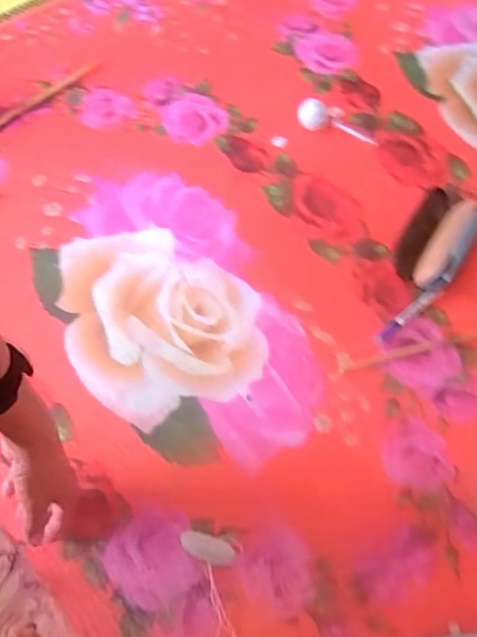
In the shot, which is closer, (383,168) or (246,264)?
(246,264)

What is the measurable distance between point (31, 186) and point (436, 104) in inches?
25.78

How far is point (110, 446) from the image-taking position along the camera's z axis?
0.665 meters

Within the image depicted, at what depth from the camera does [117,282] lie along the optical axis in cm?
76.5

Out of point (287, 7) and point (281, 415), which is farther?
point (287, 7)

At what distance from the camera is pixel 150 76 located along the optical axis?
978 millimetres

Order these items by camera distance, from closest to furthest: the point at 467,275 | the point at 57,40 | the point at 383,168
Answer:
the point at 467,275
the point at 383,168
the point at 57,40

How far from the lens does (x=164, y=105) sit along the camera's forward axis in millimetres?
938

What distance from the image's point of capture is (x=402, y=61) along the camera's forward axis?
100.9cm

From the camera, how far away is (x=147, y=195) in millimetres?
842

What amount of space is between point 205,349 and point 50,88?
0.522 m

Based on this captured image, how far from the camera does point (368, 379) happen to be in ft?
2.325

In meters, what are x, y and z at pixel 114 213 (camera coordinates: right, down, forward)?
(-0.175, -0.147, 0.826)

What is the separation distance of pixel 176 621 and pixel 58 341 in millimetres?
365

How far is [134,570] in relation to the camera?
1.963 ft

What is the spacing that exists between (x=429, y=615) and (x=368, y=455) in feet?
0.597

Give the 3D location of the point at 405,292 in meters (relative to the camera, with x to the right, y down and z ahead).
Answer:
(0.226, -0.034, 0.771)

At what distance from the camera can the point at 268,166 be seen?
2.912 ft

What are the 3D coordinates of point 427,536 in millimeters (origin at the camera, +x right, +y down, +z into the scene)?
(215, 247, 621)

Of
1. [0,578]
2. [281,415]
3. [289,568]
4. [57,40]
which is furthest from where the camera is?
[57,40]

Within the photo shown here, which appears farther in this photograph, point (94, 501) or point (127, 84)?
point (127, 84)

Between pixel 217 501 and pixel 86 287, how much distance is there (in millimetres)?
331

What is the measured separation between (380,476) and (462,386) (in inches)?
6.47
